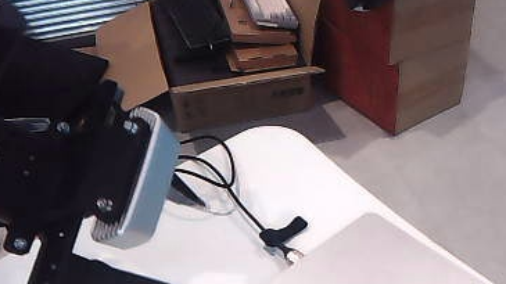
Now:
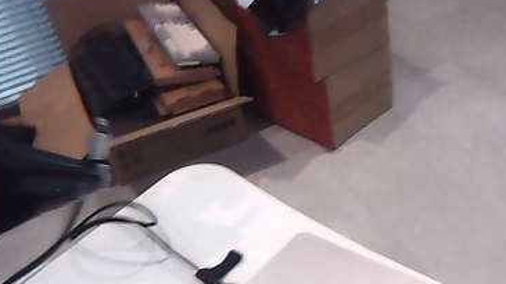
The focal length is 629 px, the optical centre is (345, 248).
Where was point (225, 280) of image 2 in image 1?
[287, 245]
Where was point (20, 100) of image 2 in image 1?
[97, 32]
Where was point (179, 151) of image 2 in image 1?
[243, 109]
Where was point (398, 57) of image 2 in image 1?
[475, 54]
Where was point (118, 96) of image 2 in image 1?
[193, 45]
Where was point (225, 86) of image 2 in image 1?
[299, 53]
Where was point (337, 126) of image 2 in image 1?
[402, 113]
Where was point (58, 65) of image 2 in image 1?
[139, 4]
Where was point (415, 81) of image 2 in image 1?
[487, 81]
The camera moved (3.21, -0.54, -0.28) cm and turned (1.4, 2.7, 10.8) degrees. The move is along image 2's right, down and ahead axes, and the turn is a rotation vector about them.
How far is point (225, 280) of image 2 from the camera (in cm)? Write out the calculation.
Match in image 1: (287, 245)
Lens distortion: small
With the camera's turn undone = (287, 245) rotated by (-1.4, -2.7, -10.8) degrees = (259, 274)
Disparity in x = 259 - 225 = 34 px
Pixels from centre = 259 - 345 = -86 px
Depth = (focal length · move right - pixels from centre · move ahead) / disparity = (629 · 3.21 - (-86) · (-0.28)) / 34 = (2019.09 - 24.08) / 34 = 1995.01 / 34 = 58.7 cm
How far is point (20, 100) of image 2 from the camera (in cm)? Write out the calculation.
Match in image 1: (97, 32)
Lens distortion: small
With the camera's turn undone = (97, 32) rotated by (-1.4, -2.7, -10.8) degrees = (29, 98)
Disparity in x = 29 - 20 = 9 px, too small to triangulate
Depth ≈ 214.6 cm
